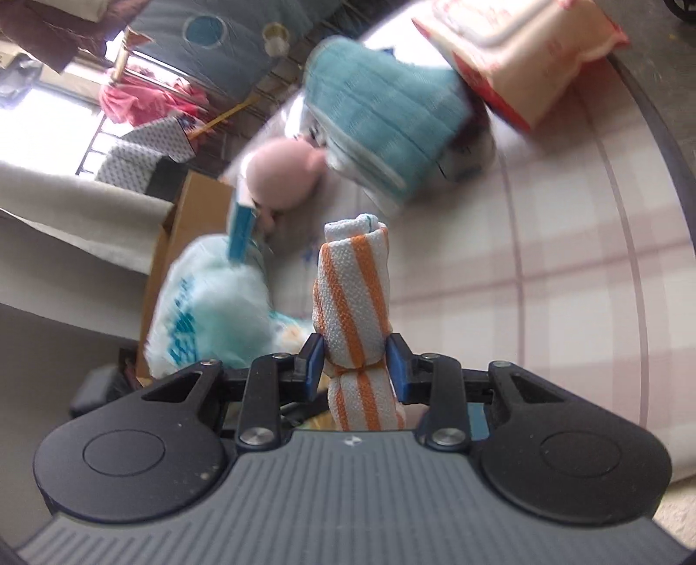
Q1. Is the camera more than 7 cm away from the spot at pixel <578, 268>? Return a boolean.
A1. True

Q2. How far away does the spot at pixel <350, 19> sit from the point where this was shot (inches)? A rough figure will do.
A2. Approximately 45 in

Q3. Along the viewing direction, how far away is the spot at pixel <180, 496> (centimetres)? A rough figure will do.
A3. Approximately 4 cm

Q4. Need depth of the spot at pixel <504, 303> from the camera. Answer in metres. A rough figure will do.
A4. Approximately 0.17 m

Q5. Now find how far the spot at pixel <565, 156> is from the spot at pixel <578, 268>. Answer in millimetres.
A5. Approximately 71 mm

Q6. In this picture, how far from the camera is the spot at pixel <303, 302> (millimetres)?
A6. Approximately 319 mm

